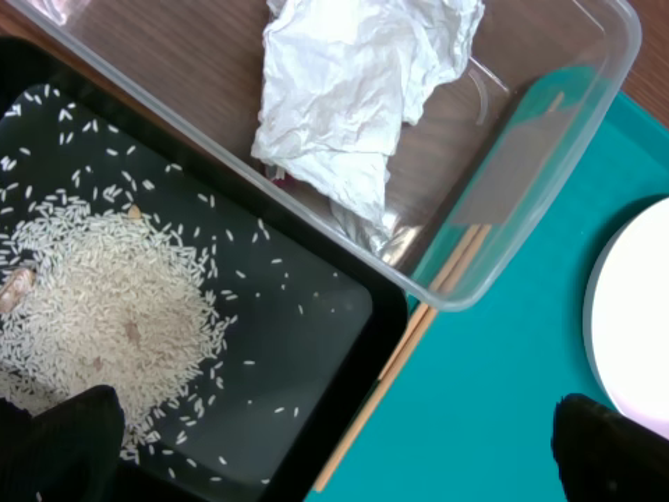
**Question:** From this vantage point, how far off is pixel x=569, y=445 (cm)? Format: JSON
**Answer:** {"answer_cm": 8.8}

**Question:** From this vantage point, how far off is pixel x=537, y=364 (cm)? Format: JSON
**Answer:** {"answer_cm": 32.1}

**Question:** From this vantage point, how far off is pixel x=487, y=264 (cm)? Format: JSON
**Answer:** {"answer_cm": 21.3}

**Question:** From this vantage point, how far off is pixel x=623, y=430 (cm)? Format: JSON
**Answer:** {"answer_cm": 7.4}

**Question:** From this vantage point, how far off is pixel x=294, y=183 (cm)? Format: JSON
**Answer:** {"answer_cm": 25.2}

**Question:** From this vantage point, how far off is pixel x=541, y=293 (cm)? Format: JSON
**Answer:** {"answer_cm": 32.1}

